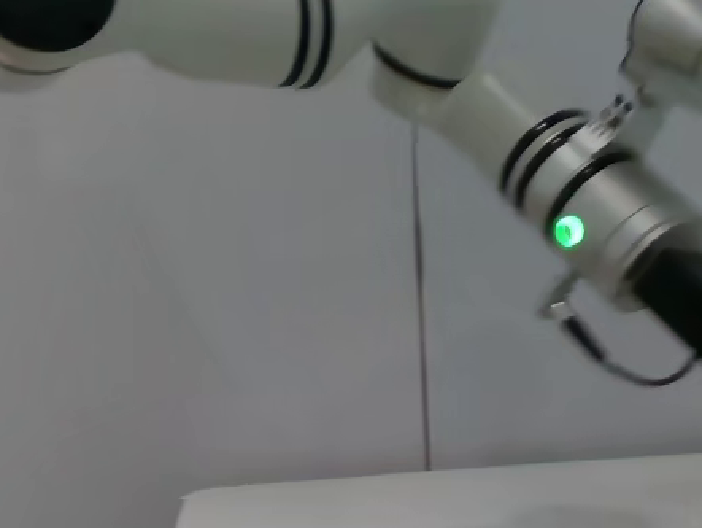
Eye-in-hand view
* **viewer distance to the spot at (40,382):** 0.684 metres
* **viewer distance to the spot at (273,137):** 0.683 metres
* **viewer distance to the spot at (172,498):** 0.707 metres
* **viewer distance to the spot at (339,174):** 0.693 metres
* **viewer distance to the spot at (393,237):** 0.704 metres
* **viewer distance to the spot at (283,333):** 0.703 metres
